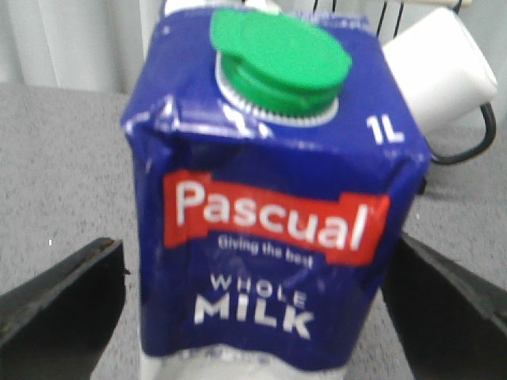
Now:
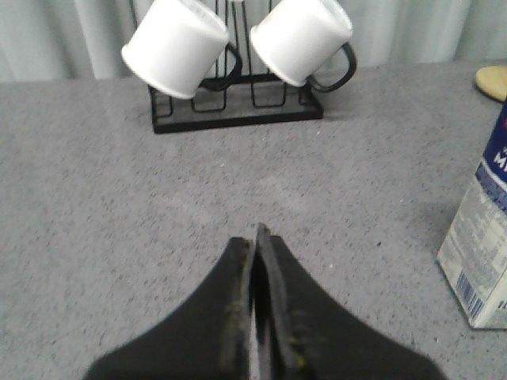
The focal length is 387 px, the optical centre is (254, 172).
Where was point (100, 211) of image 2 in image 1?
hidden
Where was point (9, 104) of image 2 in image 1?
[42, 112]
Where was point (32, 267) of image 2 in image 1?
out of view
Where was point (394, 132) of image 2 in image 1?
out of view
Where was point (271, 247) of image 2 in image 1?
on the gripper
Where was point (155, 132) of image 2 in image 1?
hidden
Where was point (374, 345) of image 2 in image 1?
on the gripper
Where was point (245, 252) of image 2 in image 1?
on the gripper
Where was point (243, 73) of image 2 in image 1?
hidden
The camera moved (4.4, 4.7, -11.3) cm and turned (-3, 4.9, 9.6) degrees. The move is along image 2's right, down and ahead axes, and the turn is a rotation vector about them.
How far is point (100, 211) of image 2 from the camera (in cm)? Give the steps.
Match in image 1: hidden, so can't triangulate
Depth ~ 37.7 cm
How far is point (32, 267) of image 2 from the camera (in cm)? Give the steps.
Match in image 1: out of view, so can't triangulate
Depth ~ 32.5 cm
